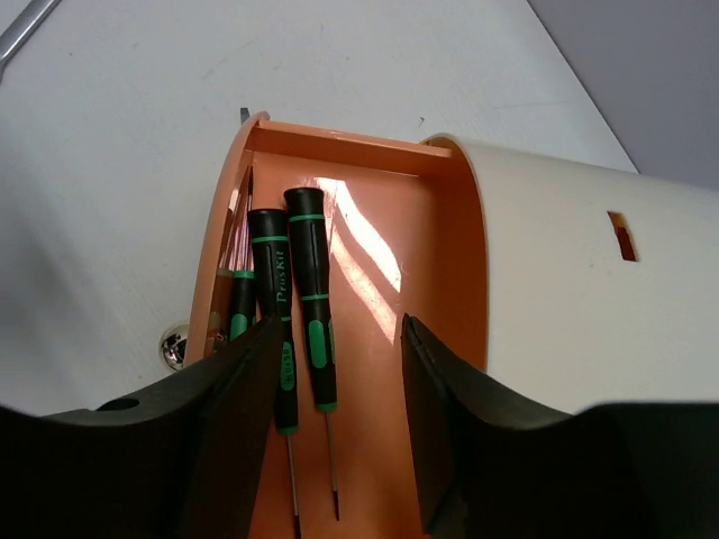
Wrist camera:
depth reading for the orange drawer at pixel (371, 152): 19.3 cm
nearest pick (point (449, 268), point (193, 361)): point (193, 361)
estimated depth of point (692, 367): 14.7 cm
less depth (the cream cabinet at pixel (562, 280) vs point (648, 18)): the cream cabinet at pixel (562, 280)
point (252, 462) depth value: 10.9 cm
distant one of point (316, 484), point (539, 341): point (316, 484)
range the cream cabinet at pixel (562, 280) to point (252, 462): 11.0 cm
